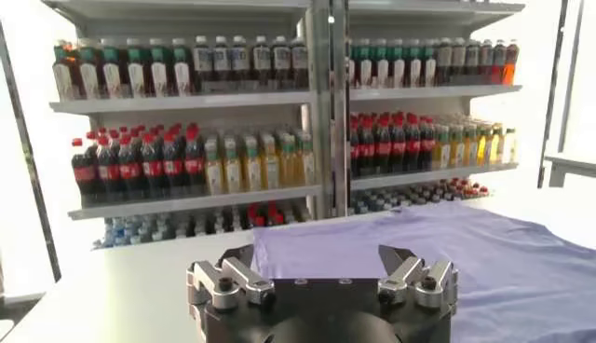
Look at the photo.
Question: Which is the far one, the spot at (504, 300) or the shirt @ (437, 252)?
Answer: The shirt @ (437, 252) is further.

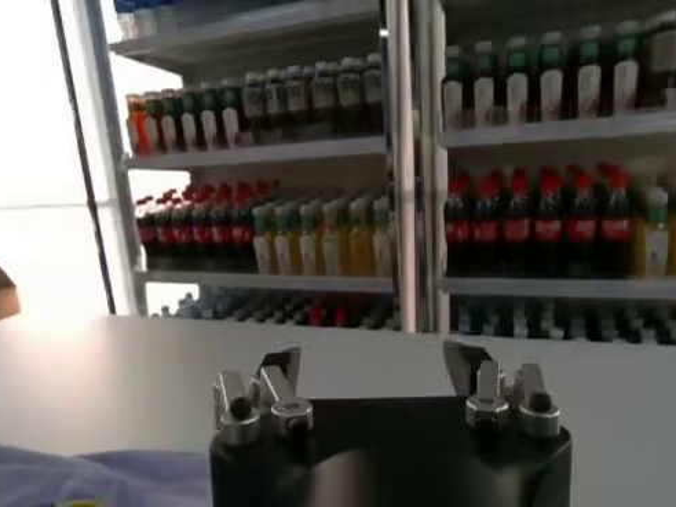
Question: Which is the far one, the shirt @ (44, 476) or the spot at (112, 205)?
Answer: The spot at (112, 205) is further.

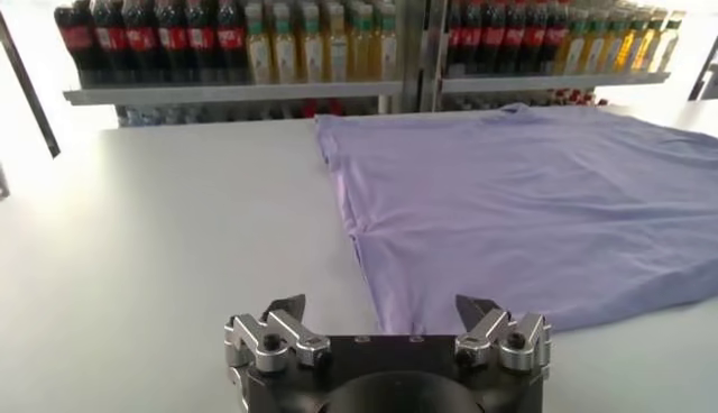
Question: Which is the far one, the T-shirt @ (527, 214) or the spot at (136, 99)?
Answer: The spot at (136, 99) is further.

